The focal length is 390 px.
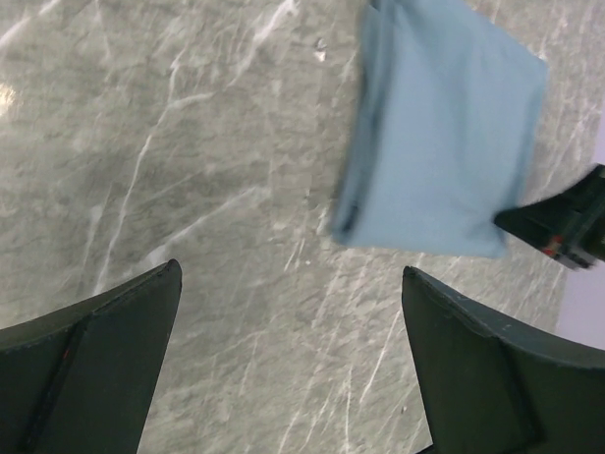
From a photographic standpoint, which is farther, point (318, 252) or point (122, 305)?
point (318, 252)

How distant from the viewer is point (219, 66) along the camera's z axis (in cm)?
24.2

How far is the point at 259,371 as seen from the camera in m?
0.304

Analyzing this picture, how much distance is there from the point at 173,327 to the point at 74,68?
6.42 inches

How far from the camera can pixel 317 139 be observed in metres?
0.297

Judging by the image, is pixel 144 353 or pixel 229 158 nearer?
pixel 144 353

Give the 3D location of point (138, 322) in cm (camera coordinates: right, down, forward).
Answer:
(-4.8, 2.8, 11.3)

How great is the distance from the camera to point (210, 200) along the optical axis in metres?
0.255

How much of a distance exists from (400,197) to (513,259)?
281 mm

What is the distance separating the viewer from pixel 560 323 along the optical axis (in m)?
0.710

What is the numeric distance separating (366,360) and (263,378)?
4.74 inches

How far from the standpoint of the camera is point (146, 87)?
0.219 meters

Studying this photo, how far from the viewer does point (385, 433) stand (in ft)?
1.394

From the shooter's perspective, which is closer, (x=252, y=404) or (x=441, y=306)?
(x=441, y=306)

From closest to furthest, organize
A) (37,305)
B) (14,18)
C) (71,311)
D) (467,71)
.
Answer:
(71,311), (14,18), (37,305), (467,71)

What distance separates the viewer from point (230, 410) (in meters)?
0.294

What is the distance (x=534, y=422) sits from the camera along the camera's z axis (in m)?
0.063

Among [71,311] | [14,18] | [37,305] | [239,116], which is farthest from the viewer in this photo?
[239,116]

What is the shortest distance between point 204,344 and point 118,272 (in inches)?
3.19

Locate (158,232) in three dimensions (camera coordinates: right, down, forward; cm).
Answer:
(-8.9, 0.3, 23.8)

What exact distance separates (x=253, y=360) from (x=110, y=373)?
21.3 cm

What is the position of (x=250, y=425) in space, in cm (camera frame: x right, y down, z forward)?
(-4.2, 16.0, 30.9)

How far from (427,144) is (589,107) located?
1.397ft
